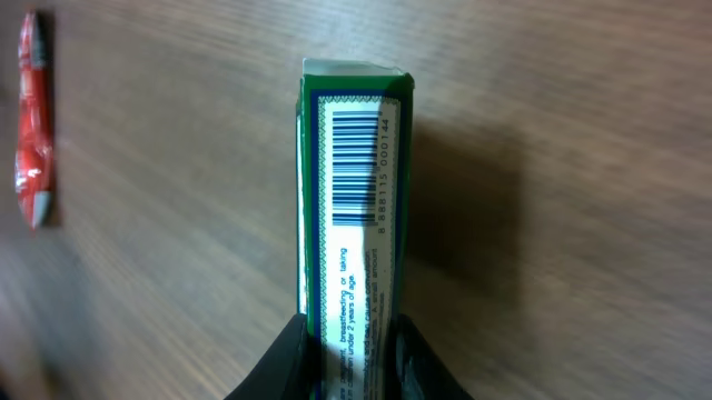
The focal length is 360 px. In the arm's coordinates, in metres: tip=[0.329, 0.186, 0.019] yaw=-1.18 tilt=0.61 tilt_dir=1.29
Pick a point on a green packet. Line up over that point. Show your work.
Green packet: pixel (354, 105)
Going straight down, the gripper lands at: (351, 331)
Error right in the picture ~ 0.011 m
Error up in the picture ~ 0.054 m
Picture right, in the arm's axes = (cos(yaw), sin(yaw)) = (cos(-1.18), sin(-1.18)) = (0.381, -0.925)
Picture up, in the arm's axes = (-sin(yaw), cos(yaw)) = (0.925, 0.381)
Move = error right * picture right + error up * picture up = 0.011 * (0.381, -0.925) + 0.054 * (0.925, 0.381) = (0.054, 0.010) m
Goal = tip + move = (0.329, 0.186) + (0.054, 0.010) = (0.383, 0.196) m
Length of the move = sqrt(0.054**2 + 0.010**2) = 0.055 m
Lined up before moving (within 0.02 m)? 0.055 >= 0.02, so no
